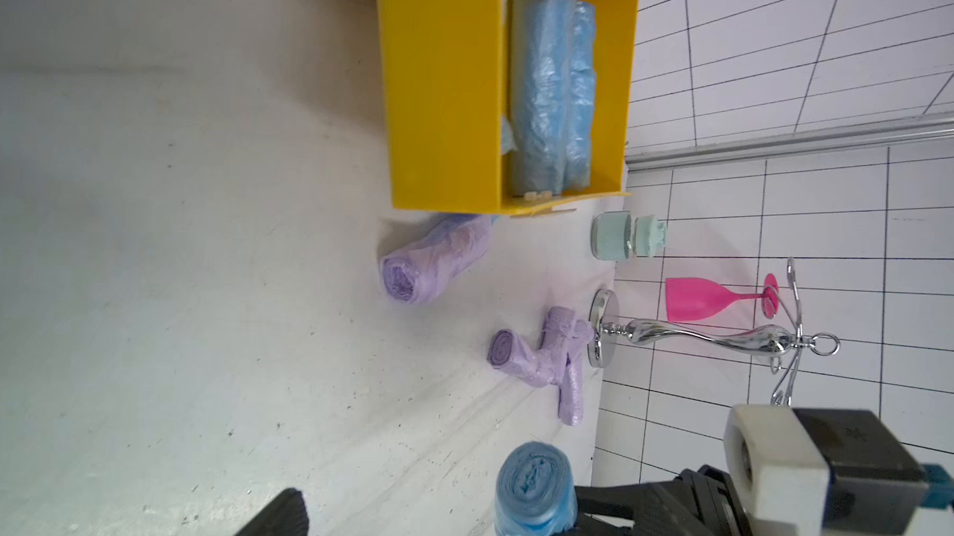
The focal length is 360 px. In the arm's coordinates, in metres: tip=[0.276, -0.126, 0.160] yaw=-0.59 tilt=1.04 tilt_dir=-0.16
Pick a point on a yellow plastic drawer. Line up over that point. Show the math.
Yellow plastic drawer: pixel (442, 32)
Spot straight below the gripper: (214, 391)
Offset right in the picture ≈ 0.036 m
Offset up in the picture ≈ 0.135 m
Picture right, in the arm's axes = (cos(yaw), sin(yaw)) = (cos(-0.59), sin(-0.59)) = (0.831, -0.556)
Picture up, in the arm's axes = (-sin(yaw), cos(yaw)) = (0.556, 0.831)
Move = offset right × picture right + offset up × picture up = 0.036 × (0.831, -0.556) + 0.135 × (0.556, 0.831) = (0.105, 0.092) m
Goal = tip + move = (0.276, -0.126) + (0.105, 0.092) = (0.381, -0.034) m
Distance to move = √(0.105² + 0.092²) = 0.140 m
Lined up already (within 0.02 m)? 0.140 ≥ 0.02, so no
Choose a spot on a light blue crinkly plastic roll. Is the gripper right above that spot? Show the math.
Light blue crinkly plastic roll: pixel (535, 493)
Spot straight below the gripper: (214, 391)
Offset right in the picture ≈ 0.078 m
Offset up in the picture ≈ -0.044 m
Picture right, in the arm's axes = (cos(yaw), sin(yaw)) = (cos(-0.59), sin(-0.59)) = (0.831, -0.556)
Picture up, in the arm's axes = (-sin(yaw), cos(yaw)) = (0.556, 0.831)
Move = offset right × picture right + offset up × picture up = 0.078 × (0.831, -0.556) + (-0.044) × (0.556, 0.831) = (0.040, -0.080) m
Goal = tip + move = (0.276, -0.126) + (0.040, -0.080) = (0.316, -0.206) m
Distance to move = √(0.040² + (-0.080)²) = 0.089 m
Lined up (within 0.02 m)? 0.089 ≥ 0.02, so no
